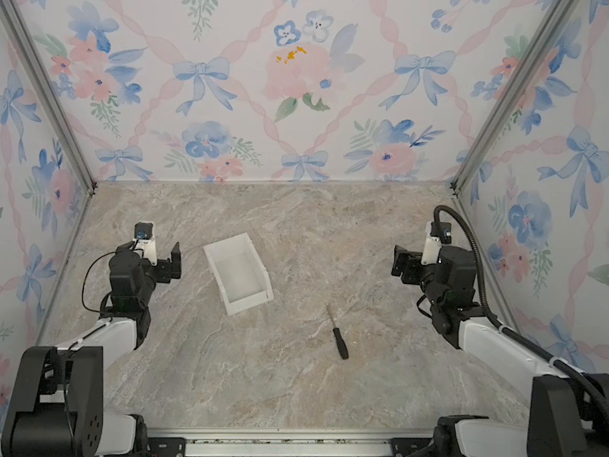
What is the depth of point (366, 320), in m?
0.94
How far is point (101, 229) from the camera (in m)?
1.12
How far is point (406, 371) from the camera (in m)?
0.87
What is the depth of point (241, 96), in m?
1.03
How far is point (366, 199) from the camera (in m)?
1.19
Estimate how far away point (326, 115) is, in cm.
107.2
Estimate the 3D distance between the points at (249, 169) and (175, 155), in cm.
23.4
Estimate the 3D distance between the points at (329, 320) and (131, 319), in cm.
49.2
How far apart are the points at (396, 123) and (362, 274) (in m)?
0.44
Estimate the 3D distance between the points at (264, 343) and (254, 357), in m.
0.04
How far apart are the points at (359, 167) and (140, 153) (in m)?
0.68
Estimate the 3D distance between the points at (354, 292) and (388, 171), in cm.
45.0
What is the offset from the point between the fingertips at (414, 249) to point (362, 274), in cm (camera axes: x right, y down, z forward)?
-8.5, 7.4, 12.3
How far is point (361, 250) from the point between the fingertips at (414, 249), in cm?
18.8
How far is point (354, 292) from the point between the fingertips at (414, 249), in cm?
18.8
